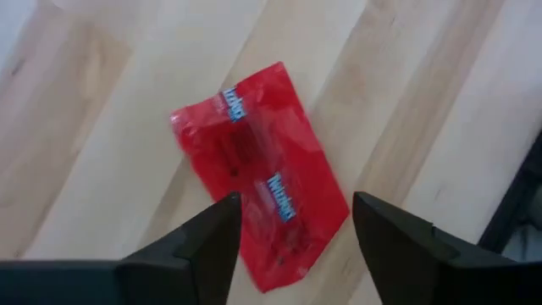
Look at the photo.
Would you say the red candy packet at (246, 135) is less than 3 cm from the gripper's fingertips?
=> no
